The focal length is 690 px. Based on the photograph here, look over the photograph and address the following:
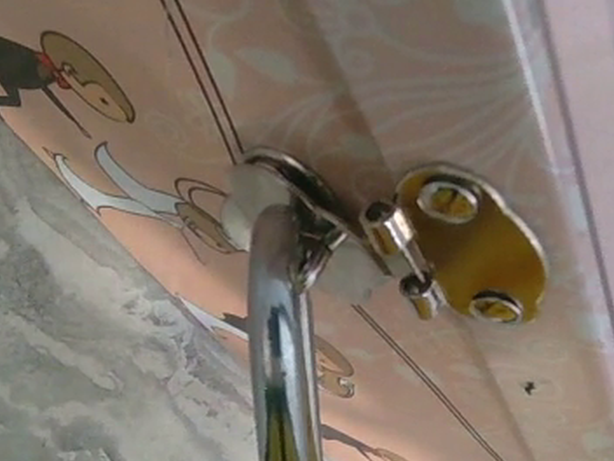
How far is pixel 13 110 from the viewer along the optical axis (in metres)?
0.097

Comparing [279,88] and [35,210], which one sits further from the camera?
[35,210]

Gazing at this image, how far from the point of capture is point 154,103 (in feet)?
0.249

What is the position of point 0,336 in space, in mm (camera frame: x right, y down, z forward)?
(-49, 17, 108)

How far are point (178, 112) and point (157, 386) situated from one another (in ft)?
0.248

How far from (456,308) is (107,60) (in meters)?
0.046

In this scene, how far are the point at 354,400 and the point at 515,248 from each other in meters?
0.066

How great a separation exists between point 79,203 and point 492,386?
0.074 m

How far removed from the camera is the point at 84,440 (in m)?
0.122

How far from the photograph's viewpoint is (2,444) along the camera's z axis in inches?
4.33

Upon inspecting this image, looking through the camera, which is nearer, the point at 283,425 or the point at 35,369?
the point at 283,425

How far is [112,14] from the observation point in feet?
0.218

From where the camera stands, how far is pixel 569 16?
0.177 ft

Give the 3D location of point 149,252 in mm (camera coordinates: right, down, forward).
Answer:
(-27, 4, 117)

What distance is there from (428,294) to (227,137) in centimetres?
2.7

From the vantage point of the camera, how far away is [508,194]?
0.061 m

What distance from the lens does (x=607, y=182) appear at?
66mm

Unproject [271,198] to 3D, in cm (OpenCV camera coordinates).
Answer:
(-0.4, -0.3, 7.4)

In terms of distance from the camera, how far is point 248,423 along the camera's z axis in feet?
0.514

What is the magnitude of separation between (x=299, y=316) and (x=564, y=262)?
0.085 feet

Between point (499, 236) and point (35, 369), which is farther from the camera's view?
point (35, 369)
